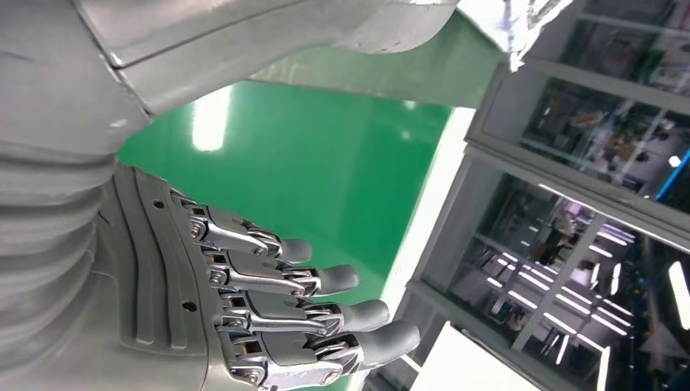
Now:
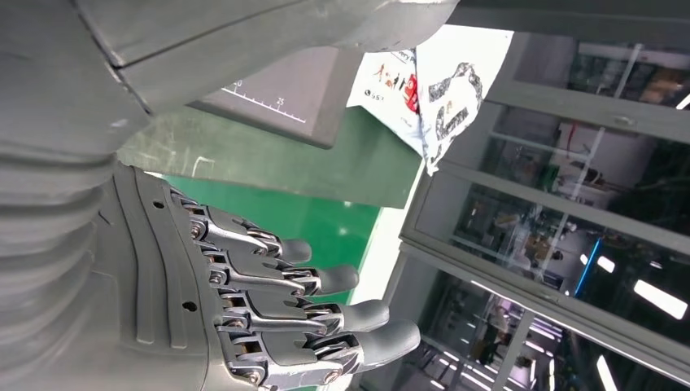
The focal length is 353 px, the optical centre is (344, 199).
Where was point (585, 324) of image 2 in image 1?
[665, 229]
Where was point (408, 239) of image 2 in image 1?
[474, 141]
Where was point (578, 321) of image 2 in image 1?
[657, 225]
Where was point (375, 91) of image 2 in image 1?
out of view
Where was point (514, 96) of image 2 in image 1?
out of view
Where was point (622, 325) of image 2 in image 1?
out of view
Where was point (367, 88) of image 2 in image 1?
out of view
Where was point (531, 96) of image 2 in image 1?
out of view
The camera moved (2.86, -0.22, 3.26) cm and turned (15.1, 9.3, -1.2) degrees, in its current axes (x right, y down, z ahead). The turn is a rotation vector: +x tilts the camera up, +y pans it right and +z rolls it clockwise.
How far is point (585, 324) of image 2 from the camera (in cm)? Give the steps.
In image 1: (665, 229)
Lens distortion: small
Without the rotation = (665, 229) rotated by (-15.1, -9.3, 1.2) degrees = (586, 323)
Disparity in x = 586 − 585 = 1 px, too small to triangulate
Estimated depth ≈ 194.8 cm
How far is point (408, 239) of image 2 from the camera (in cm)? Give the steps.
In image 1: (474, 141)
Lens distortion: small
Without the rotation = (474, 141) rotated by (-15.1, -9.3, 1.2) degrees = (411, 237)
Disparity in x = 411 − 408 = 3 px, too small to triangulate
Estimated depth ≈ 251.9 cm
